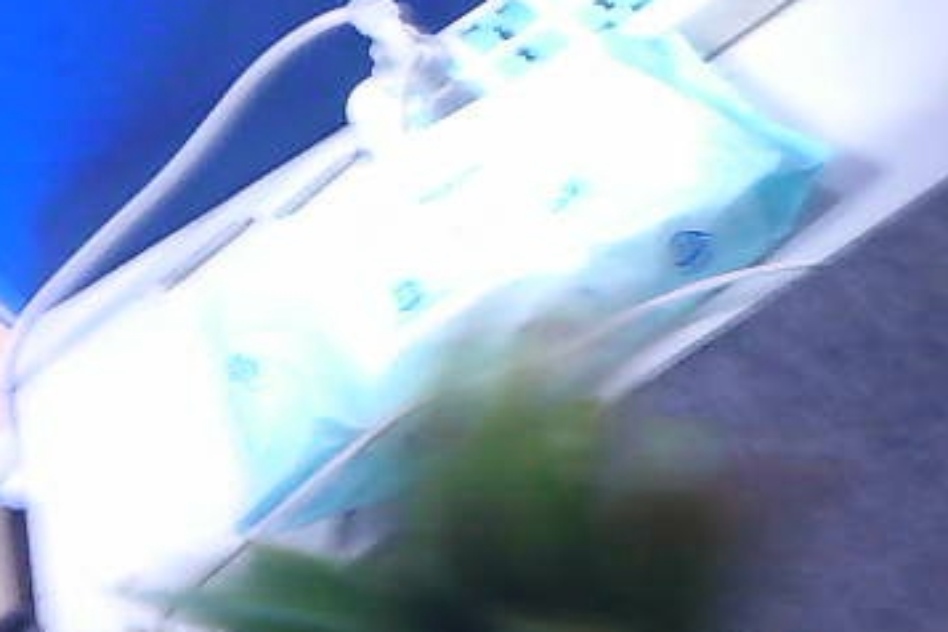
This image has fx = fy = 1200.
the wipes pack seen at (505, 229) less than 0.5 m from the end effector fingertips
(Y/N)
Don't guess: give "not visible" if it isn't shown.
Y
